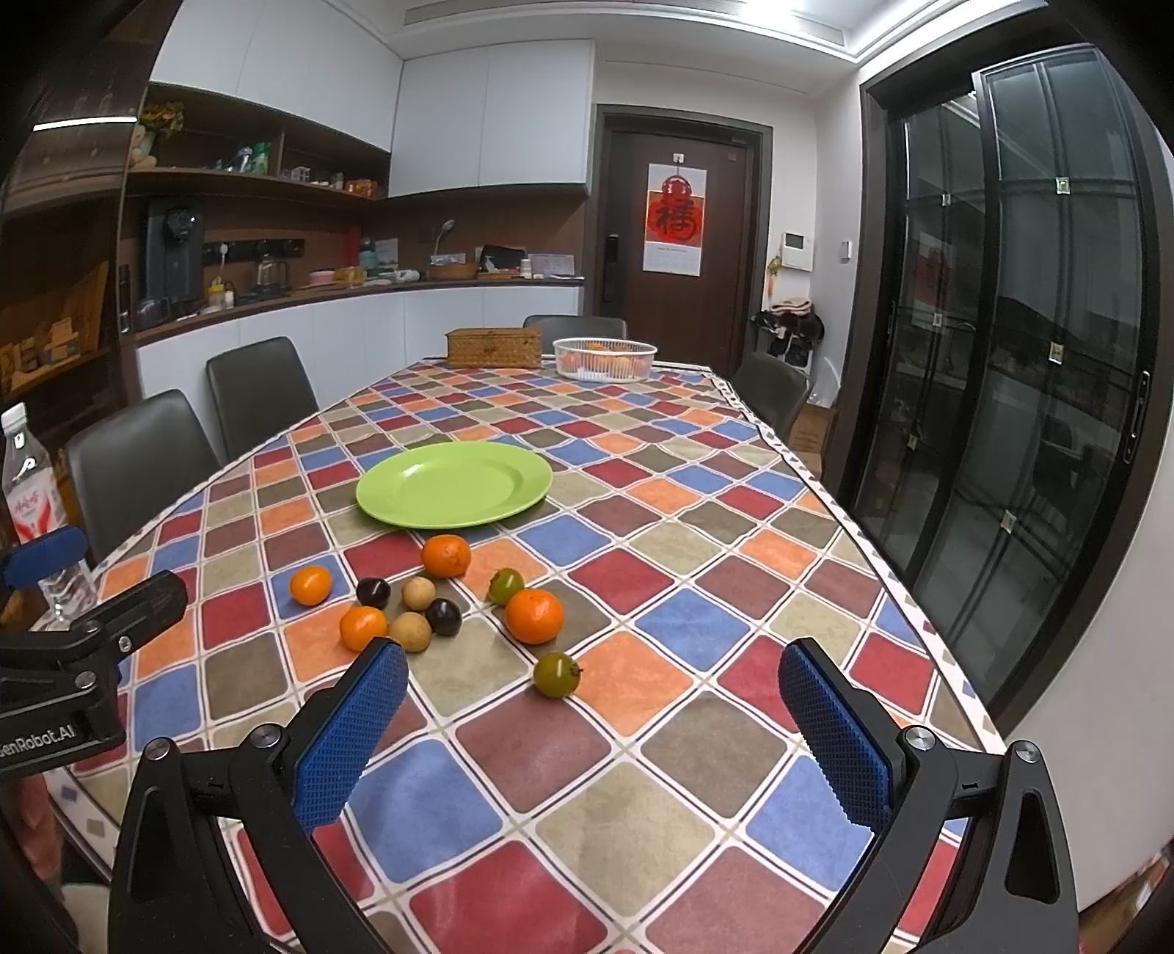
Judging by the image, which way, down or up, should the green plate at x=454, y=485 go to reach the green tomato at x=556, y=674?
Down
Seen from the camera, does the green plate at x=454, y=485 appear closer or farther than the wicker box at x=470, y=346?
Closer
I'm curious, is the green tomato at x=556, y=674 narrower than 5 centimetres? Yes or no?
Yes
Which way in the image, up or down, should the robot move the wicker box at x=470, y=346 to put it at the green tomato at x=556, y=674?
Down
